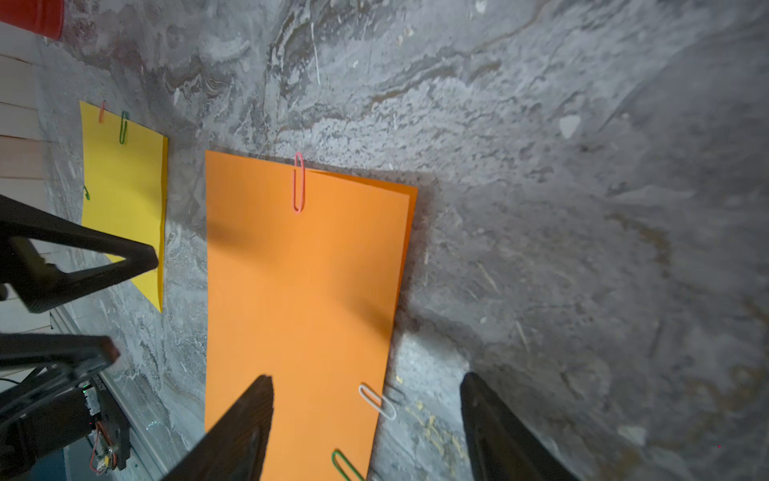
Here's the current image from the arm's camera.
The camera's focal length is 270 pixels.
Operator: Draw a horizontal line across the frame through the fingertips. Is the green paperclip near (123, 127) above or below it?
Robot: above
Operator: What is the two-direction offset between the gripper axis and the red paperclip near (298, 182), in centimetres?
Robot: 3.7 cm to the left, 5.0 cm up
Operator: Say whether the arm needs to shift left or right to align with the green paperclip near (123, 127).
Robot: left
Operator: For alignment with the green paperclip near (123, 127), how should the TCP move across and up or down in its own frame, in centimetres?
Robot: 23.2 cm to the left, 6.2 cm up
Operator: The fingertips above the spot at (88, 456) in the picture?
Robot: yes
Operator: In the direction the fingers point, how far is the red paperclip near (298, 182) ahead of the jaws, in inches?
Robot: 2.9 in
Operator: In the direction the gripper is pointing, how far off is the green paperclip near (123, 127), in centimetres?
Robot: 20.3 cm
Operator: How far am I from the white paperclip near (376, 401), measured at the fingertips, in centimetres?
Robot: 3.8 cm
